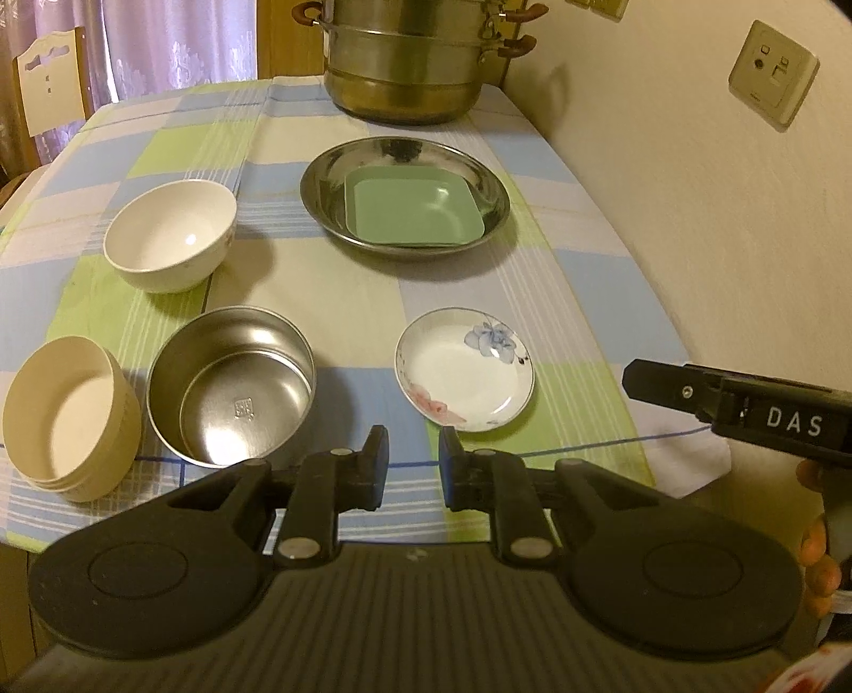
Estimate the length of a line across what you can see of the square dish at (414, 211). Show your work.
Physical size: about 14.1 cm
Edge pixels: (344, 206), (477, 206)
Size in pixels = 477 - 344 = 133 px
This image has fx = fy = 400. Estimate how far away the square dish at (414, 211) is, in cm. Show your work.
Depth = focal length * physical size / size in pixels = 400 * 14.1 / 133 = 42.4 cm
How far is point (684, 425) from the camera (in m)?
0.300
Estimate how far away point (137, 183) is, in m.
0.391
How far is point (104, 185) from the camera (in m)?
0.383
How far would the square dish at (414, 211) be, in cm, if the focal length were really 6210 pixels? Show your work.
Depth = focal length * physical size / size in pixels = 6210 * 14.1 / 133 = 658.4 cm
